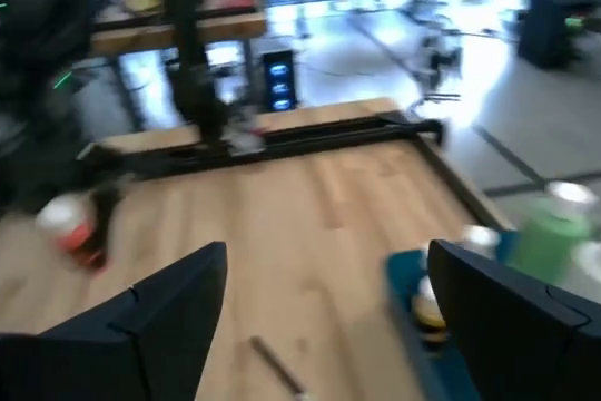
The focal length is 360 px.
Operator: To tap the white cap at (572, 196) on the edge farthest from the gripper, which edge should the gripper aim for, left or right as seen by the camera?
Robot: right
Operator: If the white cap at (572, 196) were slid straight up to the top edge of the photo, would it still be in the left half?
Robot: no
